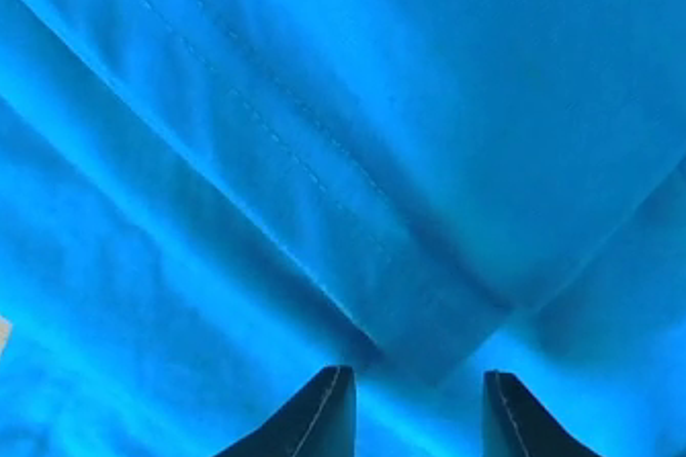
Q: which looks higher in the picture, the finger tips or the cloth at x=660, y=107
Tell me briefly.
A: The cloth at x=660, y=107 is higher in the picture.
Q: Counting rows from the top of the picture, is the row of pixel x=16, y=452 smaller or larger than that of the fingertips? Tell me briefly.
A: The row number is larger for pixel x=16, y=452.
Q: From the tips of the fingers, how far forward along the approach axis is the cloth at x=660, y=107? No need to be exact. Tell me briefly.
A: 3 cm along the approach axis.
